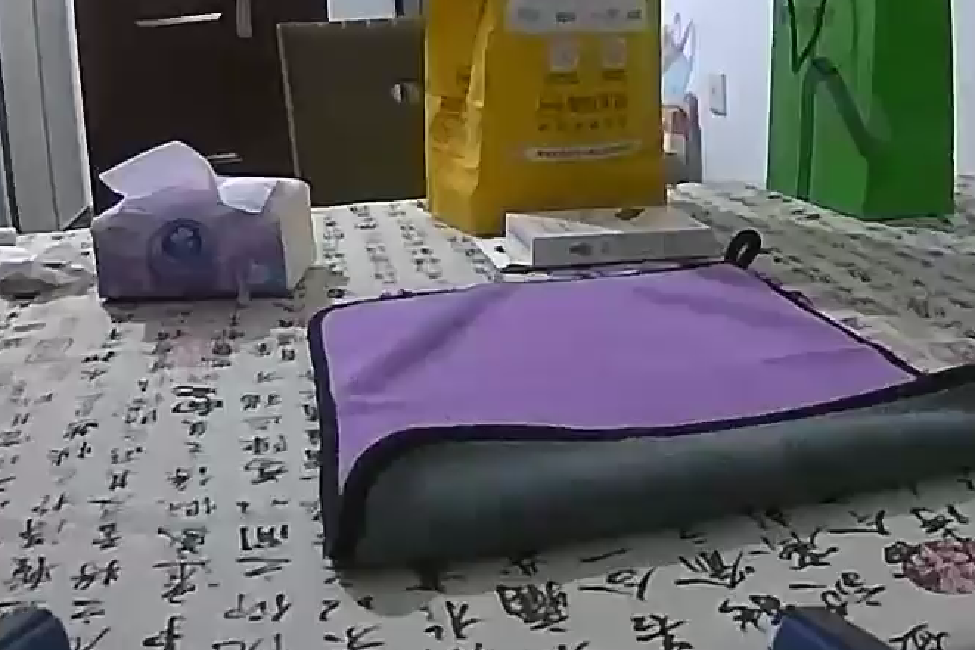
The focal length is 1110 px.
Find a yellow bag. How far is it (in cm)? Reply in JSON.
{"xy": [539, 43], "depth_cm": 81.4}
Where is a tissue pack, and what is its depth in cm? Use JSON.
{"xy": [201, 233], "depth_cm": 70.8}
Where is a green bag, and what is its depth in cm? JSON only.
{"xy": [866, 58], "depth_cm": 84.0}
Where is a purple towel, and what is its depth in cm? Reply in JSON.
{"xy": [605, 353], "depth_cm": 56.0}
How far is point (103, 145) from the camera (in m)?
4.944
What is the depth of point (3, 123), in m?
3.961
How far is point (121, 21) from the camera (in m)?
4.818
